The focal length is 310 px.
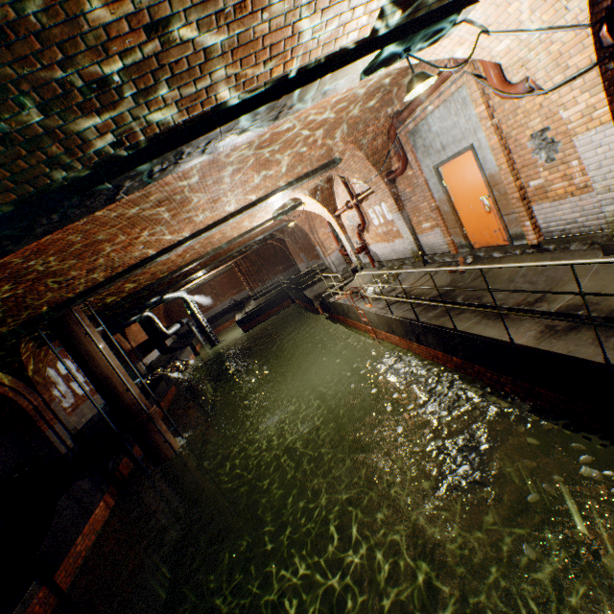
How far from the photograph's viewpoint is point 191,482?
1061cm

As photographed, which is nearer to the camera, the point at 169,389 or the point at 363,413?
the point at 363,413

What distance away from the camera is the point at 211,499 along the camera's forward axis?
10633mm

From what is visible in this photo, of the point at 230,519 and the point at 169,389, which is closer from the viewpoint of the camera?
the point at 230,519

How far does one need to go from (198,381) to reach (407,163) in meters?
21.6

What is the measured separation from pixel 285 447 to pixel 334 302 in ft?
24.6

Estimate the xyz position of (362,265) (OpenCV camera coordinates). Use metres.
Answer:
(2.56, -1.94, 14.24)

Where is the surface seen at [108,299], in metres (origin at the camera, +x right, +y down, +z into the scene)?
(-7.48, -0.27, 11.59)

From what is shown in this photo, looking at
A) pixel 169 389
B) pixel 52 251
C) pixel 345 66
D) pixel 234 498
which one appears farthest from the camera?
pixel 169 389

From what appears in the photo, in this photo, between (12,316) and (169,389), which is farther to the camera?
(169,389)

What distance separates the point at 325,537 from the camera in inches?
369

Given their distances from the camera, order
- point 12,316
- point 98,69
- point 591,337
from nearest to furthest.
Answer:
point 98,69
point 591,337
point 12,316

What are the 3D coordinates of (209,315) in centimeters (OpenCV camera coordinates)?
(-1173, 98, 3697)

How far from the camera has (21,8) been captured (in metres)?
1.71

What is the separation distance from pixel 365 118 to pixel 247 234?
716 centimetres

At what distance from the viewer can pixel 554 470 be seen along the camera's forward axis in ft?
17.9

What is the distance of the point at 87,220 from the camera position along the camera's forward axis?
4613 millimetres

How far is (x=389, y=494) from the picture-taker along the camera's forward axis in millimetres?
9609

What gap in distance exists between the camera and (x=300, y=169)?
800 cm

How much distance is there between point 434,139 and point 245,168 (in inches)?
164

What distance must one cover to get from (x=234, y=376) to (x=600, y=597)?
25.9m

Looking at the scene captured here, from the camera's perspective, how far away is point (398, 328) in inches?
324

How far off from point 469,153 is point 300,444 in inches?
516
